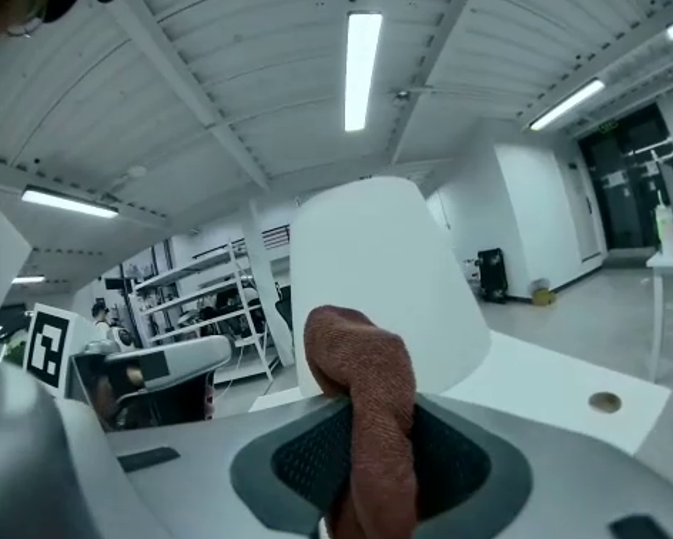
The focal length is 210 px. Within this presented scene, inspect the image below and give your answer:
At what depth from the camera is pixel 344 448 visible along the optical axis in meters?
0.073

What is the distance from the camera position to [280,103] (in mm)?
1918

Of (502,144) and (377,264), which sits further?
(502,144)

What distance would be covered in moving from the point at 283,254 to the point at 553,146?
8217mm

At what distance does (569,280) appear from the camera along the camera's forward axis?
7.096 feet

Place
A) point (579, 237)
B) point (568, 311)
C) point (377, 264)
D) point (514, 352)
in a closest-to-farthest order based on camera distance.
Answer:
point (377, 264) → point (514, 352) → point (568, 311) → point (579, 237)

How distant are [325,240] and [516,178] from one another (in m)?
3.523

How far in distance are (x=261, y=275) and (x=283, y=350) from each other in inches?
45.50

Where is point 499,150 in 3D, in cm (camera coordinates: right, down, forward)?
(221.3, -177.6, 231.9)

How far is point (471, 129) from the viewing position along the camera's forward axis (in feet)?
8.585

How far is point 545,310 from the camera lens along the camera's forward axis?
1913 millimetres

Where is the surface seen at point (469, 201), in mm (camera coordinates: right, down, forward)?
(2220, -1214, 3164)

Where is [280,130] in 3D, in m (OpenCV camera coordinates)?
(-0.706, -1.618, 2.354)

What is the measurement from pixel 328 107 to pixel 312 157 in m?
1.017

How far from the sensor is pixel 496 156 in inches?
91.17

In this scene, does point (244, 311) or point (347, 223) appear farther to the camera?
point (244, 311)

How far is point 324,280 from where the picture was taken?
6.80 inches

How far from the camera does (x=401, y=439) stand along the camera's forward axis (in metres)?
0.066

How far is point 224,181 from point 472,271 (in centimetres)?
429.6

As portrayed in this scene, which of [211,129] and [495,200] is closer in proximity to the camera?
[211,129]

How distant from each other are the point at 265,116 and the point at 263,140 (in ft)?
1.336

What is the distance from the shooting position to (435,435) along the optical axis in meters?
0.064

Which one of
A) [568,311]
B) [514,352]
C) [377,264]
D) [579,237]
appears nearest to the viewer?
[377,264]
